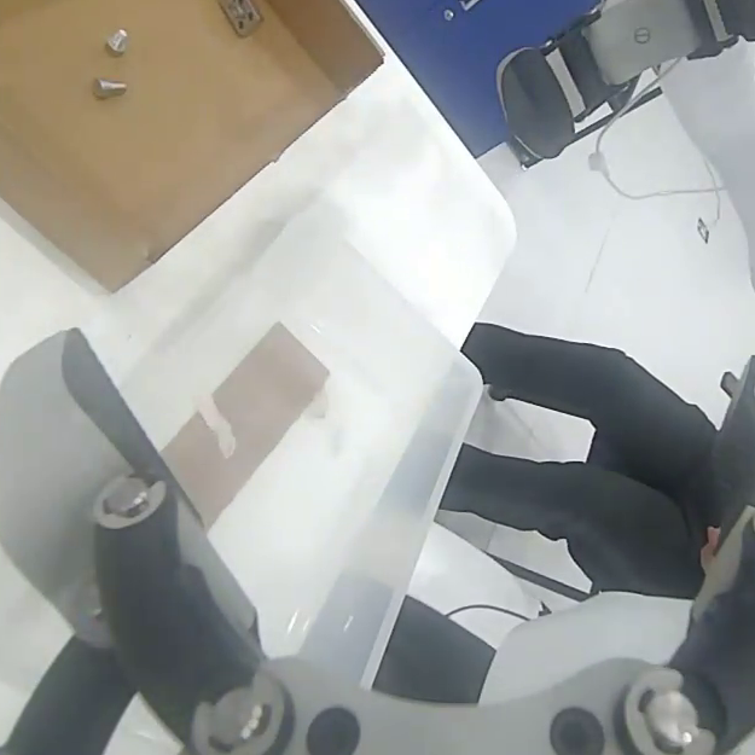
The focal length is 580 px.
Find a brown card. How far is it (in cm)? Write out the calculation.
Location: (279, 377)
Edge pixels: (211, 398), (272, 450)
Span in pixels = sqrt((272 - 211)^2 + (450 - 398)^2) = 80 px
Physical span: about 5.9 cm
Distance from the camera = focal length * physical span / span in pixels = 580 * 5.9 / 80 = 42.8 cm
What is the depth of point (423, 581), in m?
0.93
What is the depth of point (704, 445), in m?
1.25
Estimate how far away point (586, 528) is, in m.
1.12
